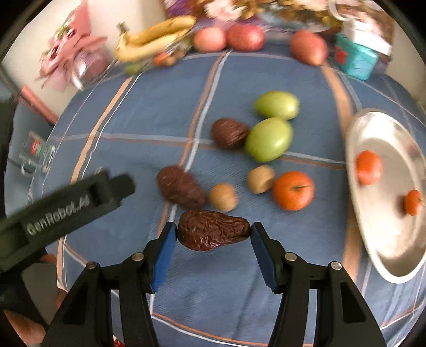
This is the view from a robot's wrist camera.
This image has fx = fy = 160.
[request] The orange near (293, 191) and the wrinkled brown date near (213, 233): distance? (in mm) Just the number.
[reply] 75
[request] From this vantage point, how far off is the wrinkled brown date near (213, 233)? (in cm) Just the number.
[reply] 10
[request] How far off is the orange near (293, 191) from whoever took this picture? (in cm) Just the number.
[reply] 13
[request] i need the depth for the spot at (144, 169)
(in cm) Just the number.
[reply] 19
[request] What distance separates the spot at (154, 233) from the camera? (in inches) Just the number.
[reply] 6
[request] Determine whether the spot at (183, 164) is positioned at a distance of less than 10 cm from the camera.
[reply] no
